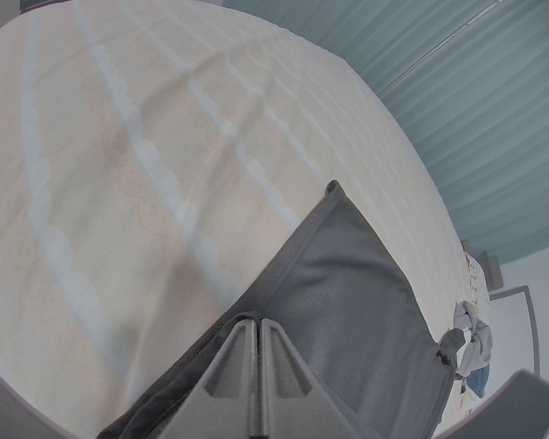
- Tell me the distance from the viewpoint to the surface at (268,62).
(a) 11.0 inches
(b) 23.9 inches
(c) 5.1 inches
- a
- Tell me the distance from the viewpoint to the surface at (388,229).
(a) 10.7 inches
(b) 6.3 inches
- a
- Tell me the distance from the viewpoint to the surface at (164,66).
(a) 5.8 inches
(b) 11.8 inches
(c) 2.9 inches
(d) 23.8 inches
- a
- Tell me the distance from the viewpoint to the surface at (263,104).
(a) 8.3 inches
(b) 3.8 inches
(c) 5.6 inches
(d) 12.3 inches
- a
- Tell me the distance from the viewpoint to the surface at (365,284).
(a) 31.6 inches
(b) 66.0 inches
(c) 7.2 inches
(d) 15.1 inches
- c
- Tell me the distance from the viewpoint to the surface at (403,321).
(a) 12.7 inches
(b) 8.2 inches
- b
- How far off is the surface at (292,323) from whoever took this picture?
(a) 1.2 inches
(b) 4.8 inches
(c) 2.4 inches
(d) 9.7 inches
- b
